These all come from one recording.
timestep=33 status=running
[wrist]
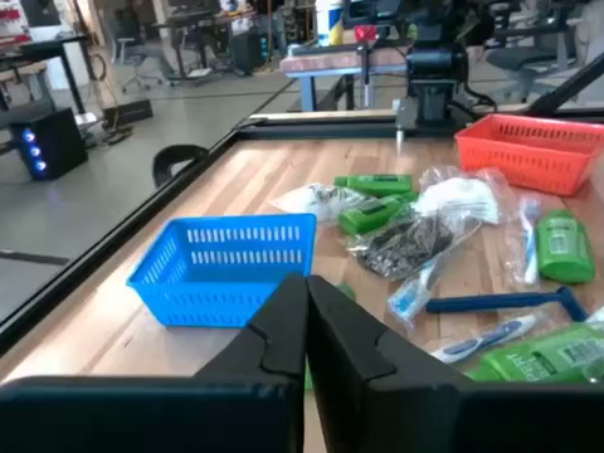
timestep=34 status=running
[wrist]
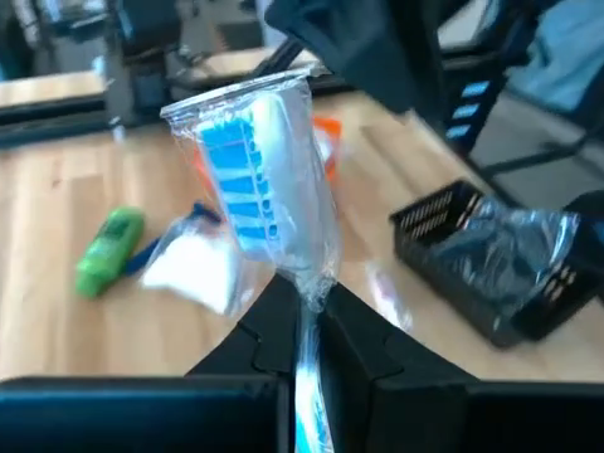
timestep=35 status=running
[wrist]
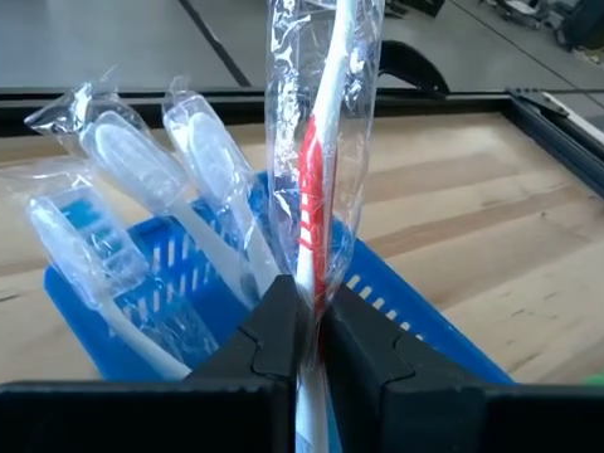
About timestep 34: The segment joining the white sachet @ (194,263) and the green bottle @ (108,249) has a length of eight centimetres.
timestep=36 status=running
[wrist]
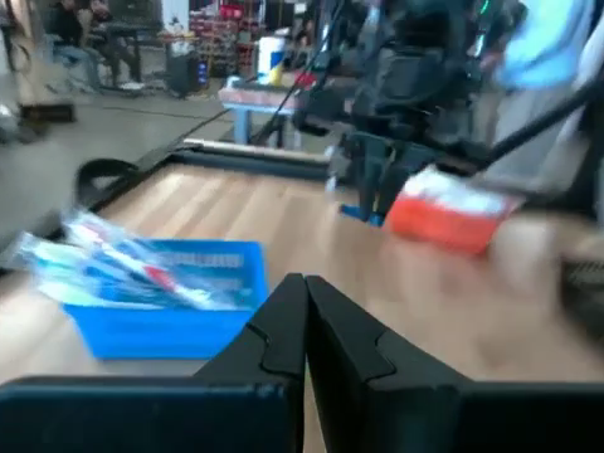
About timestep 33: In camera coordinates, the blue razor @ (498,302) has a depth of thirty-five centimetres.
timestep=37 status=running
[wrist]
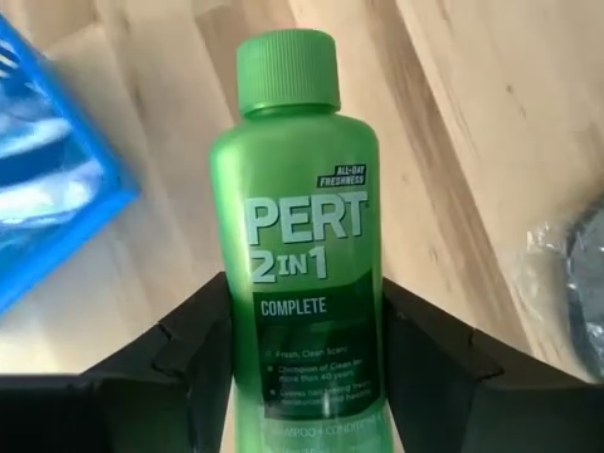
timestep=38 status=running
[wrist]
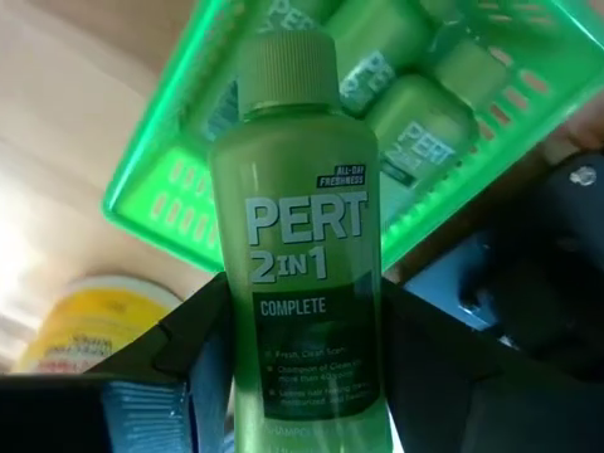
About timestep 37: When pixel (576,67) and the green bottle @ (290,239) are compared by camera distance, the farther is pixel (576,67).
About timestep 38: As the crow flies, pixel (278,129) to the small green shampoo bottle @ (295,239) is two centimetres.
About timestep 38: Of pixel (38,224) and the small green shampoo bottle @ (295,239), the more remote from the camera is pixel (38,224).
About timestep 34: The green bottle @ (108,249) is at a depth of thirty-seven centimetres.
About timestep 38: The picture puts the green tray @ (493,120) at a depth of fifteen centimetres.
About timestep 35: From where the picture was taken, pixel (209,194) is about fourteen centimetres away.
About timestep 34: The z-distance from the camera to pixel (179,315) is thirty-six centimetres.
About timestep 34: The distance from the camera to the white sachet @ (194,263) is thirty-seven centimetres.
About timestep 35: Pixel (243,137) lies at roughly thirty-one centimetres from the camera.
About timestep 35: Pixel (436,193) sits thirty-five centimetres from the camera.
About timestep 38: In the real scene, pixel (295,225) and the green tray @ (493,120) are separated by eleven centimetres, point to point.
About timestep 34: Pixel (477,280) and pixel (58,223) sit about forty-three centimetres from each other.
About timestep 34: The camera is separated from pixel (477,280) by thirty-nine centimetres.
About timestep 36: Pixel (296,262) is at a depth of fifty centimetres.
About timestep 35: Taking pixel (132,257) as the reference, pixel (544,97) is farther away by forty-three centimetres.
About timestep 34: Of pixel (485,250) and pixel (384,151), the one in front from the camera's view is pixel (485,250).
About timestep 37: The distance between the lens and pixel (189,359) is six centimetres.
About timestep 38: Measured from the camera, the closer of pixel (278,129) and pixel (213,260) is pixel (278,129).
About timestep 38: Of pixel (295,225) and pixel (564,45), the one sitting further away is pixel (564,45).
